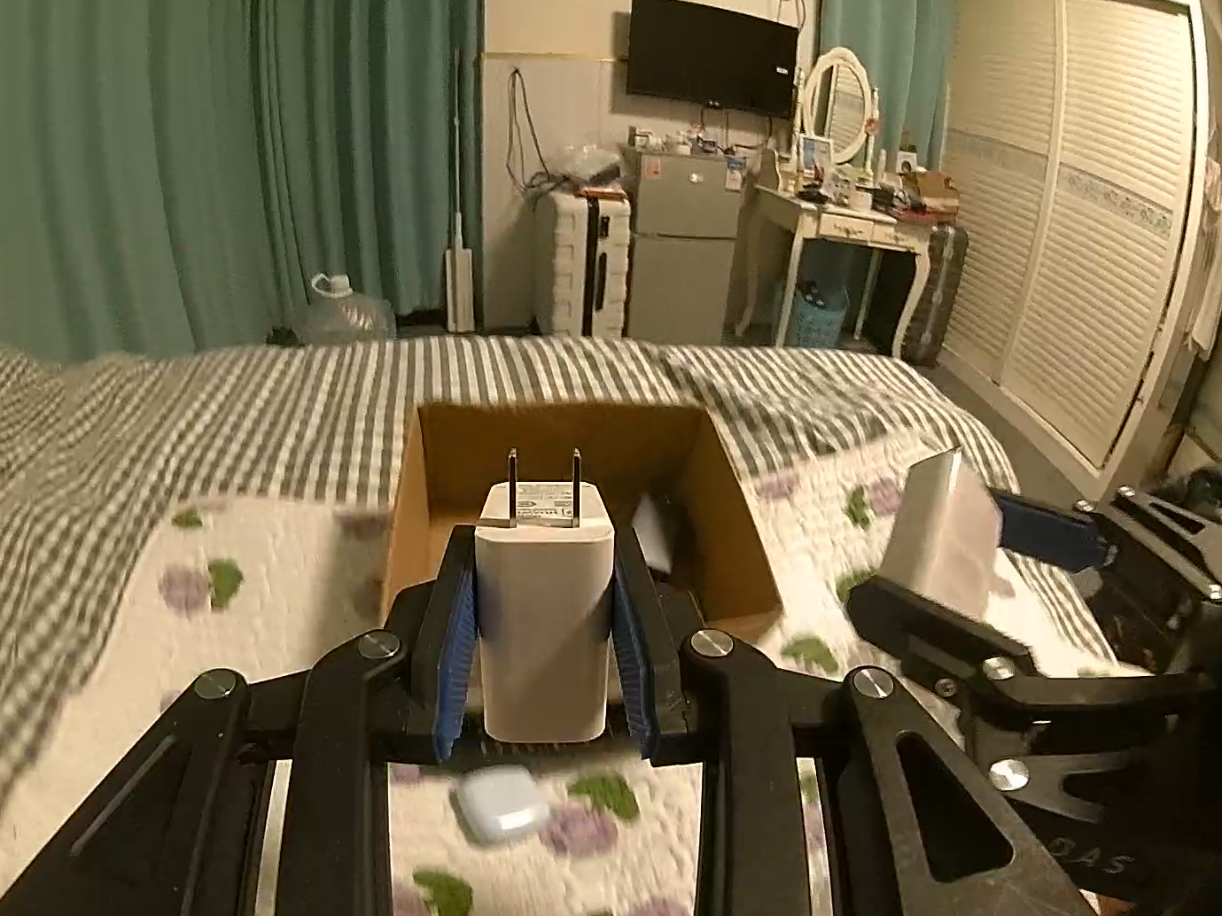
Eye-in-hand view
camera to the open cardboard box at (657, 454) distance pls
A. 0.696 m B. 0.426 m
B
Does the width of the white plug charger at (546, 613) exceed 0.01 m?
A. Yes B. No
A
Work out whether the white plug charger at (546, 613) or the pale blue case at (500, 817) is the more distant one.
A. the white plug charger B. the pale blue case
B
